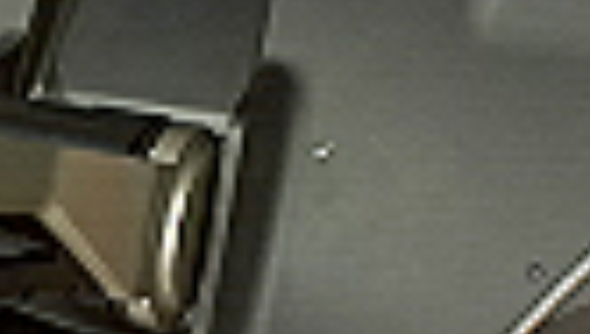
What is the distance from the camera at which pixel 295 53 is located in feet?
1.388

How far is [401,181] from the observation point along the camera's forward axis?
40.3 cm

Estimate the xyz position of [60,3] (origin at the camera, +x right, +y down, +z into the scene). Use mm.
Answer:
(-188, -132, 491)

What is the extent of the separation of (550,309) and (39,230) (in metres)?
0.279

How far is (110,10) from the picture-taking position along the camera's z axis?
0.488 m

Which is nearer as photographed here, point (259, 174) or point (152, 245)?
point (152, 245)

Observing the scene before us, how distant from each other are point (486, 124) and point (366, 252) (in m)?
0.105

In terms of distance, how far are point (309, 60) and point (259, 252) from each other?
0.128 m

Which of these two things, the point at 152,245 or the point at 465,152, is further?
the point at 465,152

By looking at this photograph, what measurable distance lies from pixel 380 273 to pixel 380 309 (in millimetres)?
20

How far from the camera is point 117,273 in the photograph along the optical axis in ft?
1.078

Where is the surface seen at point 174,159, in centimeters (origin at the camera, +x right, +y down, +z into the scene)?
(-7.1, -0.4, 37.1)

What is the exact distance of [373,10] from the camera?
1.388 ft

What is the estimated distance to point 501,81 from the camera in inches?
16.05

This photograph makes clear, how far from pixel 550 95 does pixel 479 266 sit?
0.359 ft

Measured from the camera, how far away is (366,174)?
1.327 feet

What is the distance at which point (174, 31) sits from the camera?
471mm

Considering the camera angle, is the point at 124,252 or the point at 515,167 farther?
the point at 515,167

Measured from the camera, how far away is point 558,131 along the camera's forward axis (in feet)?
1.310

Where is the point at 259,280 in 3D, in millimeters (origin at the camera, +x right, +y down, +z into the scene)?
(-22, 69, 395)

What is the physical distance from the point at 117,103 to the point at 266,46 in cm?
12.4
